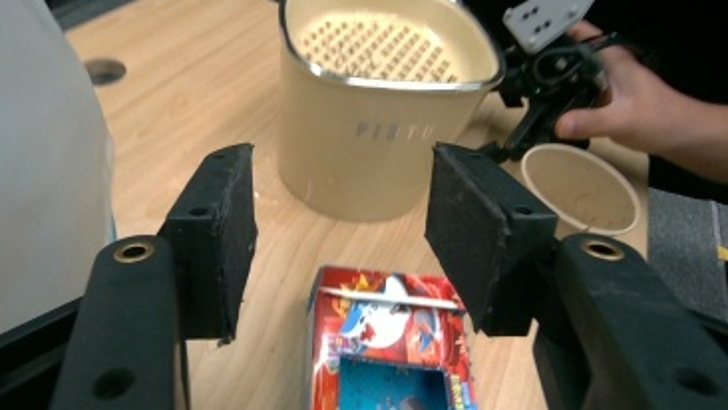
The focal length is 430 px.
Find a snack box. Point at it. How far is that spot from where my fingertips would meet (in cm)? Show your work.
Where the fingertips would meet: at (352, 199), depth ≈ 11.2 cm
Snack box: at (388, 359), depth ≈ 23.6 cm
Forward = object depth − fingertip depth = 23.6 − 11.2 = 12.4 cm
Right of the fingertips ≈ 3.1 cm
Down from the fingertips ≈ 9.0 cm
Distance = √(forward² + right² + down²) = √(12.4² + 3.1² + 9.0²) = 15.6 cm
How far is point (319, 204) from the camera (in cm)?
33.7
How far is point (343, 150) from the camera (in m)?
0.28
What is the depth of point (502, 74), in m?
0.26
